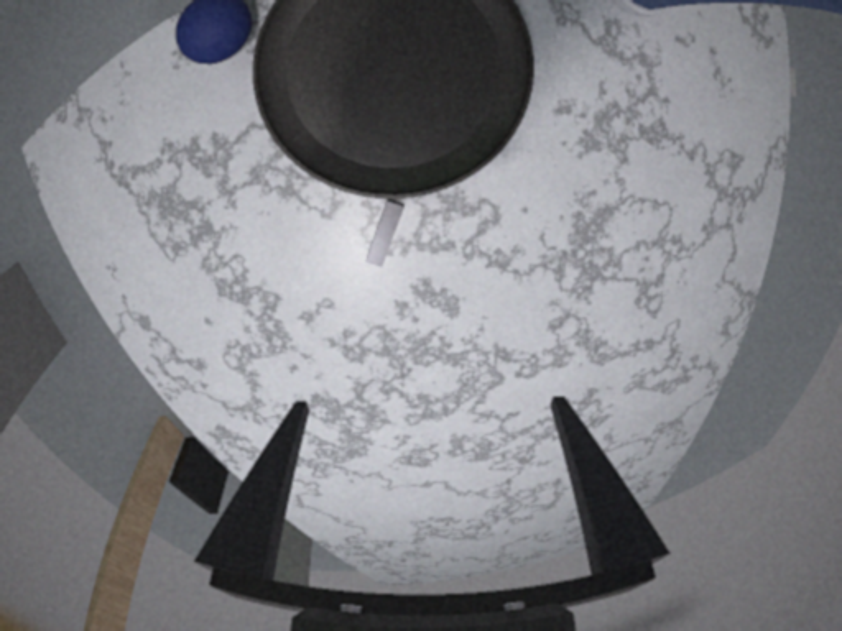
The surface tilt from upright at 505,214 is 90 deg.
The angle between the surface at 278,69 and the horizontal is 24 deg.
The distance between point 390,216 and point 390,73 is 13.5 cm.
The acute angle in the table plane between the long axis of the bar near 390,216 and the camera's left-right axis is 69 deg.
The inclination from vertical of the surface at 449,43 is 90 deg.
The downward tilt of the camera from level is 55 deg.
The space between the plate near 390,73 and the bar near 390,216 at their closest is 0.9 cm.
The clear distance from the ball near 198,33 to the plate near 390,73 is 0.7 cm.
